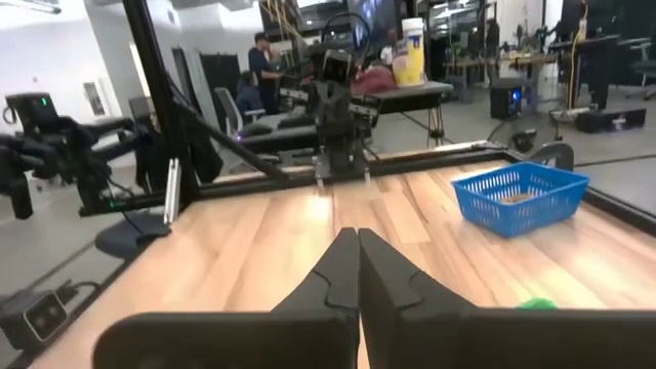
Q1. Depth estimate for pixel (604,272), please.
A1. 35.9 centimetres

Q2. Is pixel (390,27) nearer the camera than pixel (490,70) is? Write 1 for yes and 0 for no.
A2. 1

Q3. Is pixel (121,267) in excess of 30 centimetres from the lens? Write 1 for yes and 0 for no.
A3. 1

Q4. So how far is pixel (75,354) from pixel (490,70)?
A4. 656.7 centimetres

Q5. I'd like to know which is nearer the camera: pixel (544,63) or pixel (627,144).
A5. Pixel (627,144)

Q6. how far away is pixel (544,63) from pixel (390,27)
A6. 499.9 centimetres

